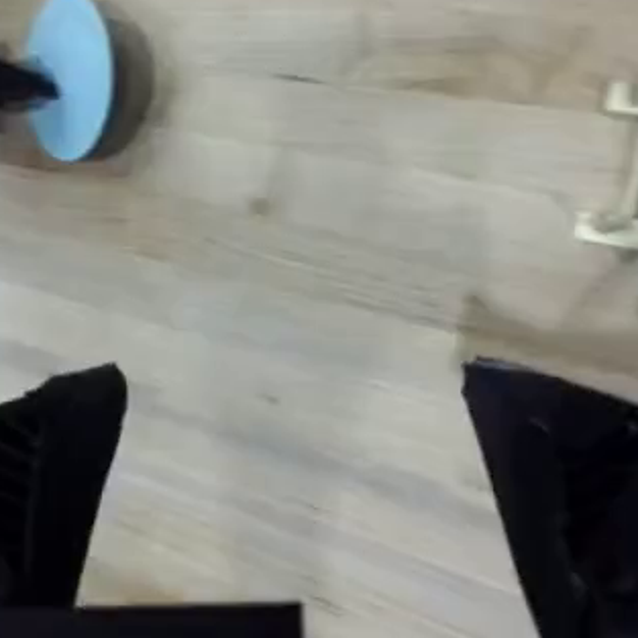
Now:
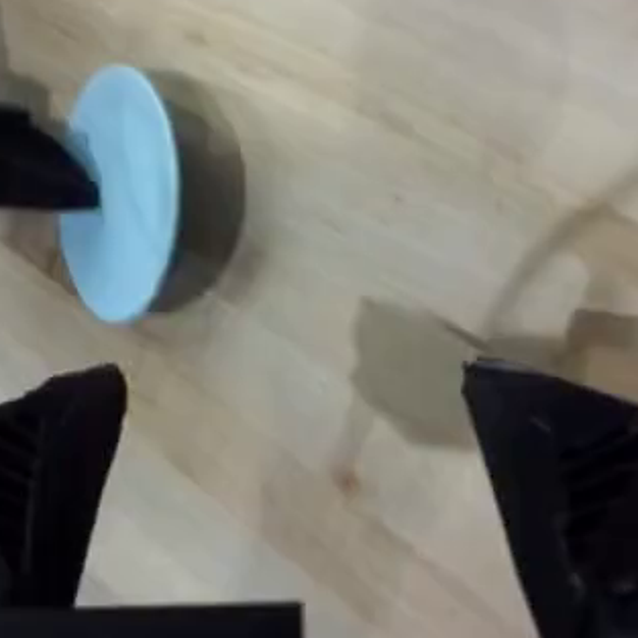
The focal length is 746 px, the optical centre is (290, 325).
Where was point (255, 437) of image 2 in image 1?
[193, 209]
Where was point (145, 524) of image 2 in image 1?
[133, 313]
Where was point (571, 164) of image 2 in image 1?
out of view
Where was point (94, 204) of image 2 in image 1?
[56, 92]
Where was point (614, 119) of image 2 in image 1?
out of view
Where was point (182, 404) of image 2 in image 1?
[141, 212]
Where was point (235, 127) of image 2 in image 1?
[137, 17]
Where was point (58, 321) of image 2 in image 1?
[43, 197]
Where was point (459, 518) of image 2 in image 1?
[328, 196]
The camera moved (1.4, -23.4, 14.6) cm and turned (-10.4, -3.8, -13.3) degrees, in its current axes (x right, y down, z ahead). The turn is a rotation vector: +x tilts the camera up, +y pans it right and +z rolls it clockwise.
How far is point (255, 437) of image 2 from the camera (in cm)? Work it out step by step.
In image 1: (193, 209)
Lens distortion: small
Corrected for the turn = (193, 209) rotated by (10.4, 3.8, 13.3) degrees = (286, 52)
Disparity in y = 52 − 437 = -385 px
Pixels from centre = 52 − 325 = -273 px
Depth = (focal length × move down − pixels from centre × move ahead) ÷ disparity = (746 × (-23.4) − (-273) × 14.6) ÷ (-385) = (-17456.4 − (-3985.8)) ÷ (-385) = -13470.6 ÷ (-385) = 35.0 cm
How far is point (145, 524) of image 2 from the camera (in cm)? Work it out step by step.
In image 1: (133, 313)
Lens distortion: small
Corrected for the turn = (133, 313) rotated by (10.4, 3.8, 13.3) degrees = (203, 147)
Disparity in y = 147 − 524 = -377 px
Pixels from centre = 147 − 325 = -178 px
Depth = (focal length × move down − pixels from centre × move ahead) ÷ disparity = (746 × (-23.4) − (-178) × 14.6) ÷ (-377) = (-17456.4 − (-2598.8)) ÷ (-377) = -14857.6 ÷ (-377) = 39.4 cm
